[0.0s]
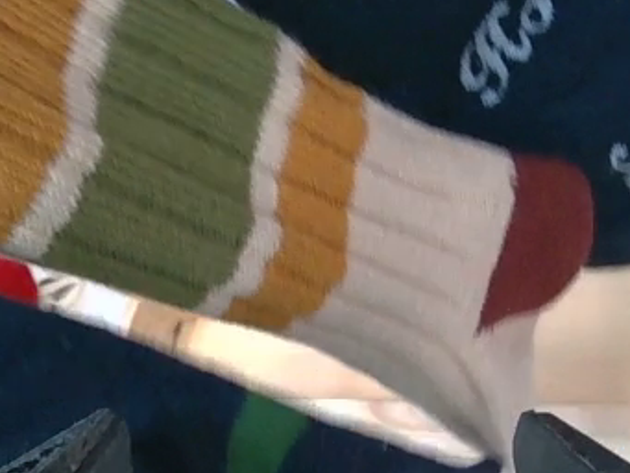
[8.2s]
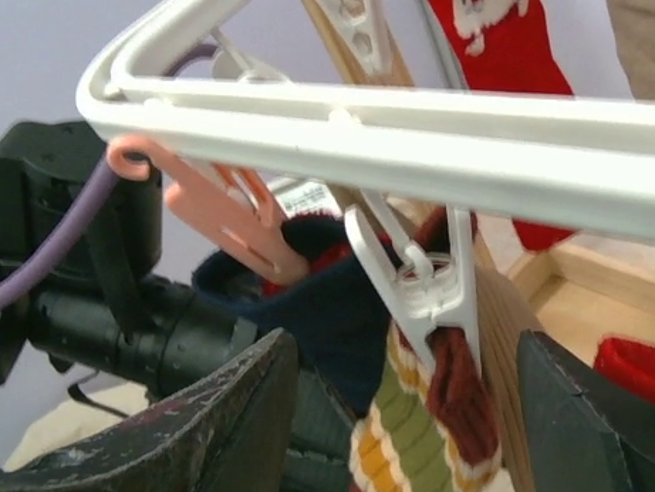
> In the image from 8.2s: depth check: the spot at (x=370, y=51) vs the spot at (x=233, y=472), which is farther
the spot at (x=370, y=51)
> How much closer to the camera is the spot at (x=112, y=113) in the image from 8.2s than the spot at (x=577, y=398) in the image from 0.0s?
22.2 cm
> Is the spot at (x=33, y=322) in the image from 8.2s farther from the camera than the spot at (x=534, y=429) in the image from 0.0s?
yes
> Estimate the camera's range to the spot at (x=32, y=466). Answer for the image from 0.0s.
10.9 cm
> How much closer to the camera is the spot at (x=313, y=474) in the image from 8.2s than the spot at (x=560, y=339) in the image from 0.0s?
13.3 cm
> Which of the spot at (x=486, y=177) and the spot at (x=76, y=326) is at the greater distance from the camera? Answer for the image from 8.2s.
the spot at (x=76, y=326)
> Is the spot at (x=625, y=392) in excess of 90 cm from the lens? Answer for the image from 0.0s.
no
